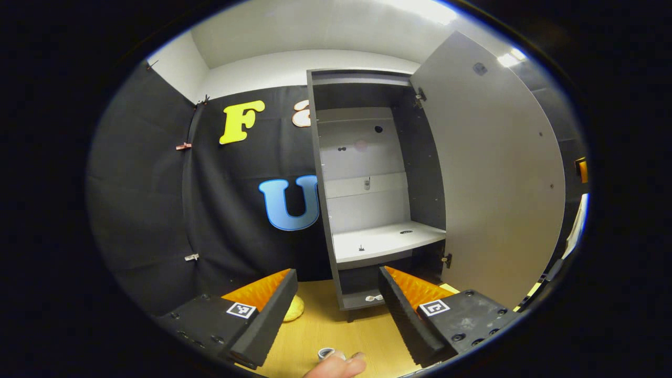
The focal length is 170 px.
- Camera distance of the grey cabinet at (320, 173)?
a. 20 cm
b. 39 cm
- b
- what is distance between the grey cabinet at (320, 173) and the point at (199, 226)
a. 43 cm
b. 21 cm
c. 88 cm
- c
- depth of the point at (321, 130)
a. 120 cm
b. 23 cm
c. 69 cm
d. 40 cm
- c
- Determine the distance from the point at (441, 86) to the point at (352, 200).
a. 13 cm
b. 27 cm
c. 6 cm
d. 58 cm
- d
